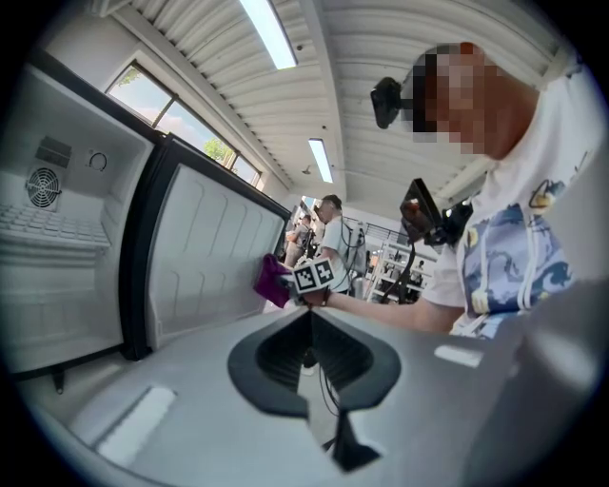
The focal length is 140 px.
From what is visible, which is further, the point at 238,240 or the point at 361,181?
the point at 361,181

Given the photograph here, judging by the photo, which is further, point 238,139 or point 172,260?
point 238,139

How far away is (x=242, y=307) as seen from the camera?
40.1 cm

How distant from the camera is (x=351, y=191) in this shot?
3.399m

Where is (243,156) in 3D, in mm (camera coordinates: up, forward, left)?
(1846, 2842, 1430)

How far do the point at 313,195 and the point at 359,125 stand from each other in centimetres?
232.9

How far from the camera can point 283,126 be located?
2.039 metres

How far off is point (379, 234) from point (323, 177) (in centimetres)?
213.1

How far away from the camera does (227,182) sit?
25.9 centimetres

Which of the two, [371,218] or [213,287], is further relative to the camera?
[371,218]

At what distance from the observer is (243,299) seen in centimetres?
39.8

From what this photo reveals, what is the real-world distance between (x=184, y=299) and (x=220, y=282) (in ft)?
0.312

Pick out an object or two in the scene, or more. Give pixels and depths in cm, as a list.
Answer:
- cloth (271, 282): 44.2 cm

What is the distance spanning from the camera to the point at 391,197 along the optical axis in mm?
2911

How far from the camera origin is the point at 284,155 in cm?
297.2

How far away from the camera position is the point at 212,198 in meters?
0.251

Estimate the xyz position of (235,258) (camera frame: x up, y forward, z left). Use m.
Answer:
(-0.052, 0.345, 0.182)

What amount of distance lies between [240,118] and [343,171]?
7.033 ft
